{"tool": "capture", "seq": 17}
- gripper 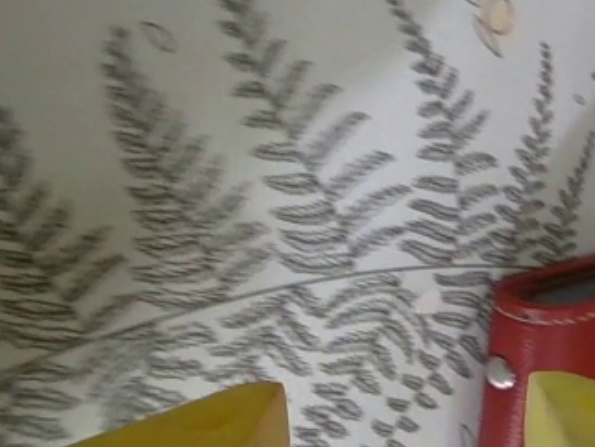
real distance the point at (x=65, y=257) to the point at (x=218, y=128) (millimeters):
28
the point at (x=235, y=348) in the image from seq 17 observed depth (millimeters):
122
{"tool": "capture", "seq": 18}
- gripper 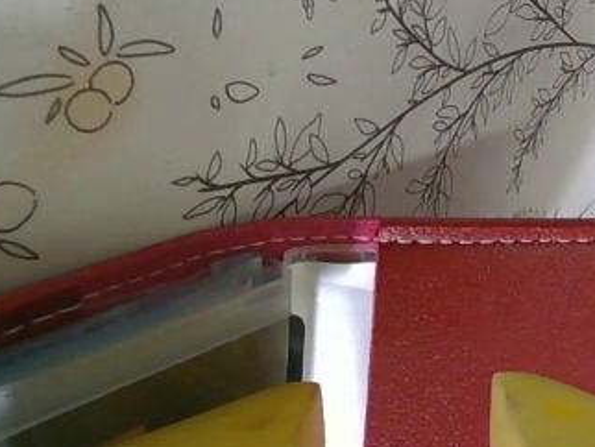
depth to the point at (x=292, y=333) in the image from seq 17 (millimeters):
127
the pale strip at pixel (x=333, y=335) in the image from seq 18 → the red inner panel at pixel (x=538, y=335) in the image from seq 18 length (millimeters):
31
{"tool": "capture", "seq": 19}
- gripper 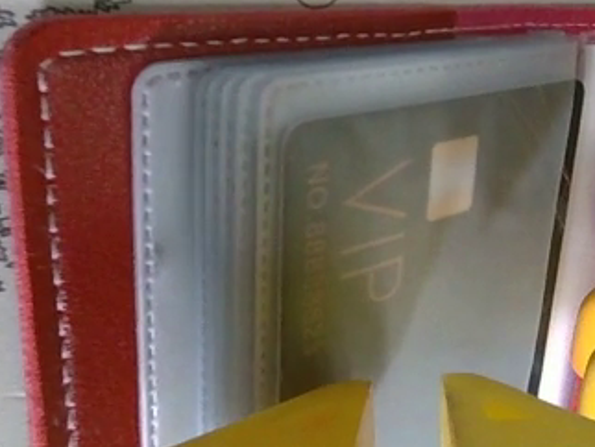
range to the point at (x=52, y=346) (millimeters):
82
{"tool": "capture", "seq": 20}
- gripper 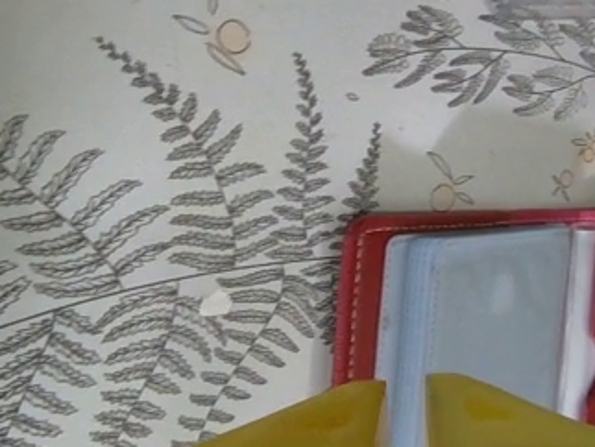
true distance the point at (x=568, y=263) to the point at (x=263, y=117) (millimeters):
108
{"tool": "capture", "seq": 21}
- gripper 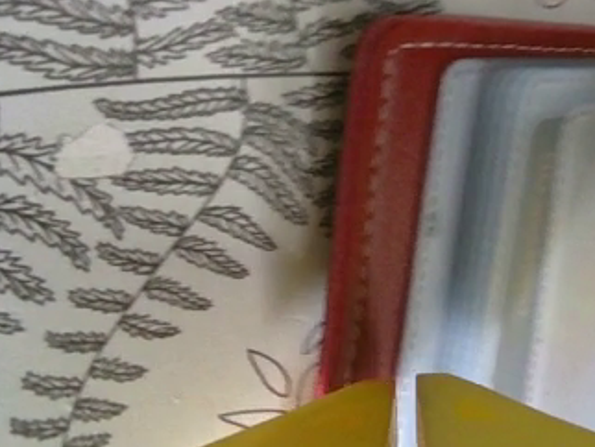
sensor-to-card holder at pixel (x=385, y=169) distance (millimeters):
89
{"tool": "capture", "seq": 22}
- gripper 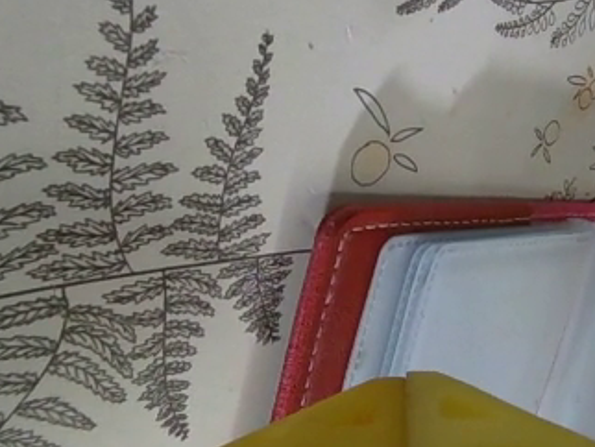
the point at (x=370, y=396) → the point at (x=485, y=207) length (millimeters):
63
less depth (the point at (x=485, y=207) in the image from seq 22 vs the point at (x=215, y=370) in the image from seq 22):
point at (x=215, y=370) in the image from seq 22
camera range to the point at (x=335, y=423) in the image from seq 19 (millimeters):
80
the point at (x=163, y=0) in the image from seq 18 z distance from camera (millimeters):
81
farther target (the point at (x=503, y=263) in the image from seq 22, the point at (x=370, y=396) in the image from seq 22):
point at (x=503, y=263) in the image from seq 22
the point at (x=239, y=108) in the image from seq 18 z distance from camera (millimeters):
94
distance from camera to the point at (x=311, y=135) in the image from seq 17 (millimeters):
118
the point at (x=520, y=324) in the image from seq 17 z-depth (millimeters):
142
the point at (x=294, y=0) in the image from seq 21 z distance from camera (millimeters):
81
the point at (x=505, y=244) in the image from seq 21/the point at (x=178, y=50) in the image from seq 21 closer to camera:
point at (x=178, y=50) in the image from seq 21
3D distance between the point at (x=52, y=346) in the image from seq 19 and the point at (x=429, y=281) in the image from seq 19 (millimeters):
47
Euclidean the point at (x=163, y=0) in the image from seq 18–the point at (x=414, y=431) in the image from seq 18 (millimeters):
70
